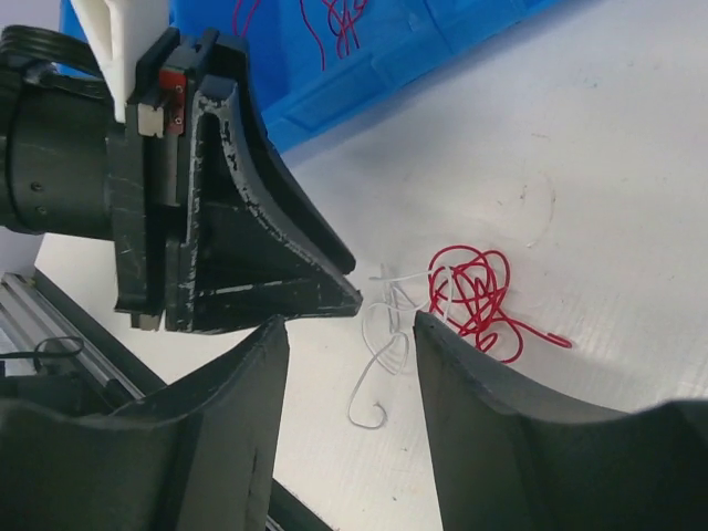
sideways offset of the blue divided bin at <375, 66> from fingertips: 1.3 centimetres right
